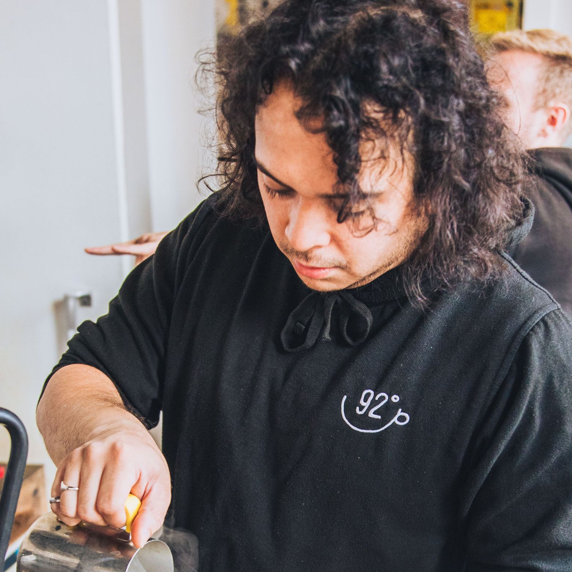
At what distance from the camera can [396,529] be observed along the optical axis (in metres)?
0.92

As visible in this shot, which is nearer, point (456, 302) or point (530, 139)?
point (456, 302)

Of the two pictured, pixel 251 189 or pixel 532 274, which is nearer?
pixel 251 189

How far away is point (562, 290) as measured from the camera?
5.41 feet

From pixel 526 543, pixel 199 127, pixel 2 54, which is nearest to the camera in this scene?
pixel 526 543

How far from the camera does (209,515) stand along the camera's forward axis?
1.02m

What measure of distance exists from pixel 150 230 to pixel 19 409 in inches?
25.4

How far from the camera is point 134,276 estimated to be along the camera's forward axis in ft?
3.90

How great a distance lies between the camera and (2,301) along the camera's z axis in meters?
2.07

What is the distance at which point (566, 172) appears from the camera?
5.91 feet

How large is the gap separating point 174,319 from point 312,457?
11.9 inches

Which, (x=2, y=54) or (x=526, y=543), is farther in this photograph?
(x=2, y=54)

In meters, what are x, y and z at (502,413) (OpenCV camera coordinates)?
(0.26, 0.15, 0.86)

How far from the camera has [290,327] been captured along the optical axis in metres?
0.99

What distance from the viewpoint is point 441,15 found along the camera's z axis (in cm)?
79

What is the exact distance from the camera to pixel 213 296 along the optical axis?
1061mm

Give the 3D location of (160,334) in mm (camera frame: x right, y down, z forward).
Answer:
(-189, 73, 1116)

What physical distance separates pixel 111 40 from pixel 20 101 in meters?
0.30

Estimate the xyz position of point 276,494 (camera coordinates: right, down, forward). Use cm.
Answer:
(-1, 28, 98)

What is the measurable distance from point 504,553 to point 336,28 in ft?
2.06

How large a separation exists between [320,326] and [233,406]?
0.16 meters

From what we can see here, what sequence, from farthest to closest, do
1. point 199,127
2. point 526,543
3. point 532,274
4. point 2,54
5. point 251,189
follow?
point 199,127 > point 2,54 > point 532,274 > point 251,189 > point 526,543

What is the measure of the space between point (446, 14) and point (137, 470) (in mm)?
601
